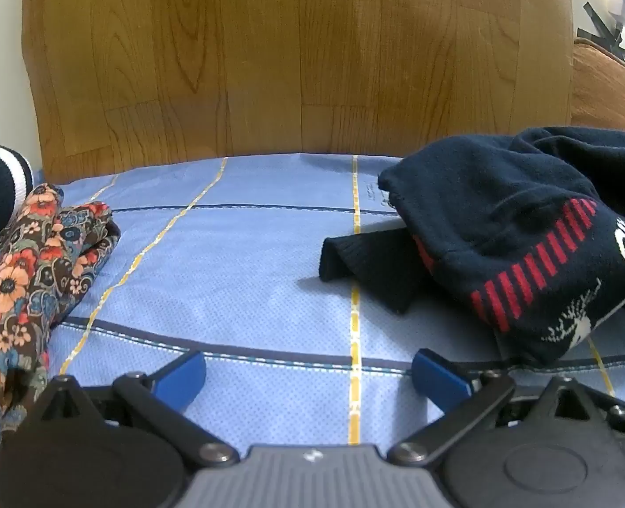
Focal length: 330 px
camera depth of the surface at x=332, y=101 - 0.418 meters
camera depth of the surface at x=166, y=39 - 0.354 meters
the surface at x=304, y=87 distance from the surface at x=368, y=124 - 0.102 meters
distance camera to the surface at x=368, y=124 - 0.435 meters
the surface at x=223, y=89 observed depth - 0.404 meters
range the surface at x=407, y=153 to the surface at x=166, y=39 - 0.379 meters
